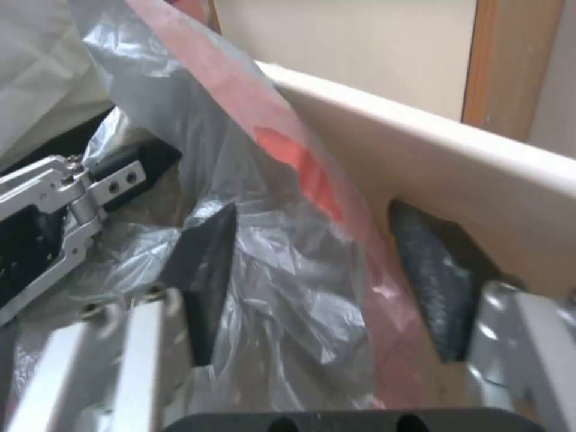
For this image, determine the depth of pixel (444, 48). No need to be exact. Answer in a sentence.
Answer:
Pixel (444, 48) lies at roughly 24 cm from the camera.
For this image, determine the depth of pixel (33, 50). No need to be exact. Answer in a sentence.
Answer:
Pixel (33, 50) lies at roughly 34 cm from the camera.
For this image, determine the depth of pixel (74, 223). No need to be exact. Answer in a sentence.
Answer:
Pixel (74, 223) lies at roughly 16 cm from the camera.
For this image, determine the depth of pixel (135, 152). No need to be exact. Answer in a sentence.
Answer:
Pixel (135, 152) lies at roughly 17 cm from the camera.
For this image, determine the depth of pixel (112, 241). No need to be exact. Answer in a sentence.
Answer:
Pixel (112, 241) lies at roughly 18 cm from the camera.
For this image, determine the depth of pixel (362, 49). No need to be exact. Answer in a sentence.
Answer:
Pixel (362, 49) lies at roughly 30 cm from the camera.
